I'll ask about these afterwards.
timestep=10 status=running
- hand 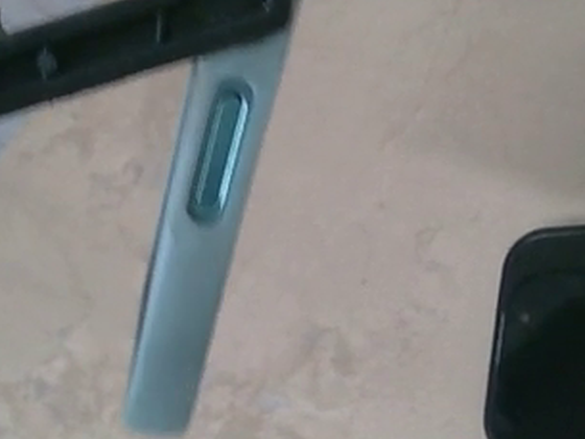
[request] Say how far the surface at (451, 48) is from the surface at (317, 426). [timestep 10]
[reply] Around 16.2 cm
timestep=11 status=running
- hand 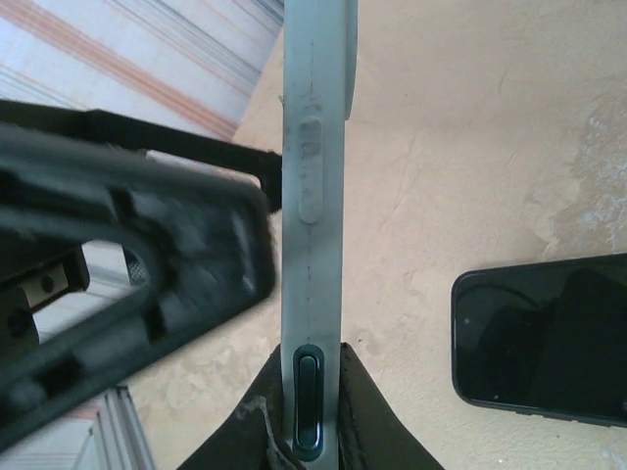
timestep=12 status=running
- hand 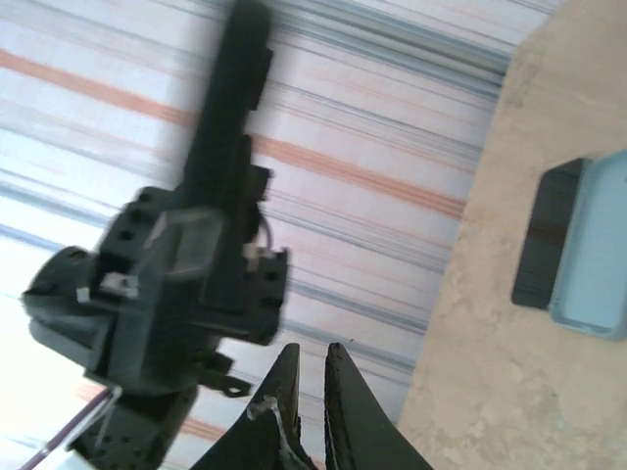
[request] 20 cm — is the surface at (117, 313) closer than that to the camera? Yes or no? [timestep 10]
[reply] No
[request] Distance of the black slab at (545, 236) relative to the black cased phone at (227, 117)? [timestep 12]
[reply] Around 35.6 cm
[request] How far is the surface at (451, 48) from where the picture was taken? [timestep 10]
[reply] Around 31.7 cm
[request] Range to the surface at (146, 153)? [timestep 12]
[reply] Around 70.4 cm
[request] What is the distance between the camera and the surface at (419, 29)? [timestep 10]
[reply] Around 33.4 cm
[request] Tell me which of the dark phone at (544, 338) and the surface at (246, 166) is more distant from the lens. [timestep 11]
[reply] The dark phone at (544, 338)
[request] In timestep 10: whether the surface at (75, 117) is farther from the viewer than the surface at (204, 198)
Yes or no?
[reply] Yes
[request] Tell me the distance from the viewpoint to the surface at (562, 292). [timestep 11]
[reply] Around 19.1 cm
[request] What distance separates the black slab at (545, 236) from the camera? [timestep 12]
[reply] Around 37.4 cm
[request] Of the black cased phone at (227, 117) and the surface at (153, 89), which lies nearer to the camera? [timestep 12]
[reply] The black cased phone at (227, 117)
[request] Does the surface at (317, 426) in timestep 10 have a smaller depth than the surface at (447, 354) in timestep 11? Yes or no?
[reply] No
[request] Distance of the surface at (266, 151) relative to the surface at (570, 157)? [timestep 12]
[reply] Around 47.3 cm
